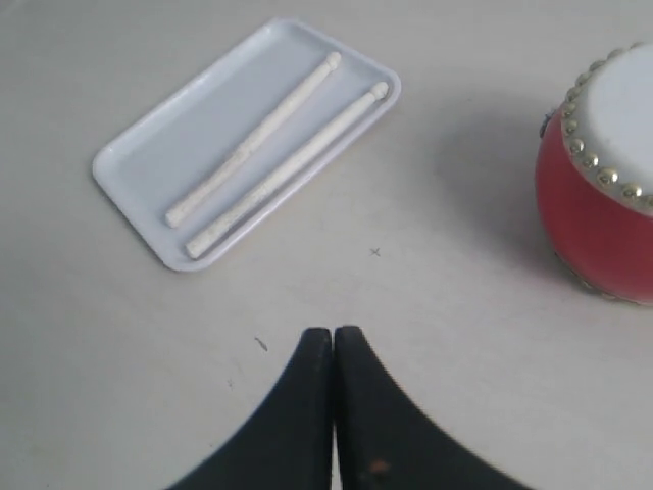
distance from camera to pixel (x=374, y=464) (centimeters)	6.5
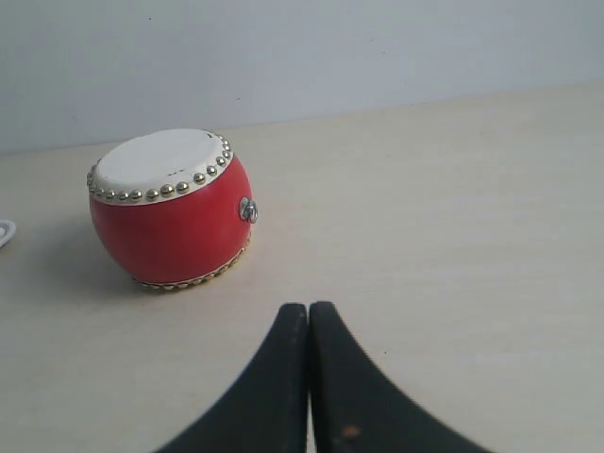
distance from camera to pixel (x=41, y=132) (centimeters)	69.2
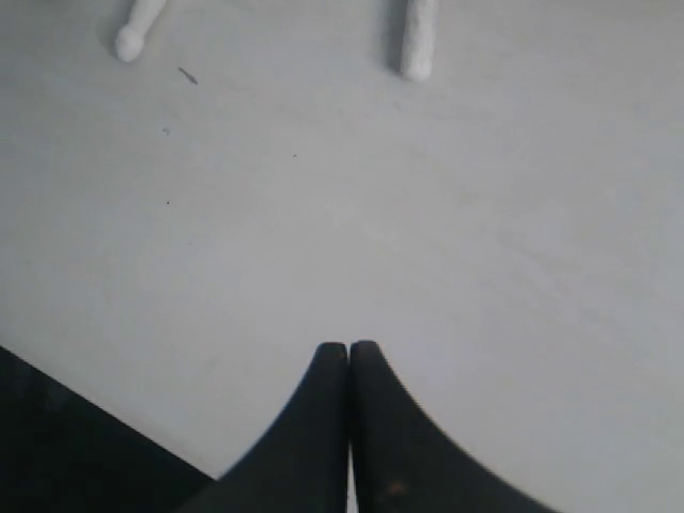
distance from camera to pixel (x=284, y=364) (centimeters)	29.3
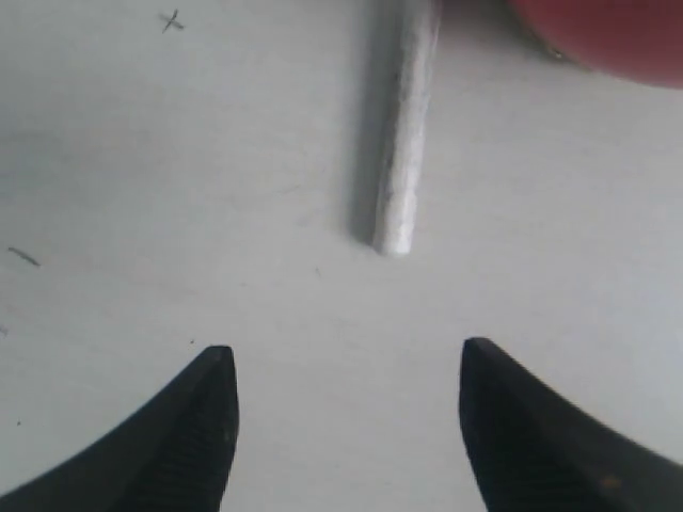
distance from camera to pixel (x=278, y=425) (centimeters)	21.4
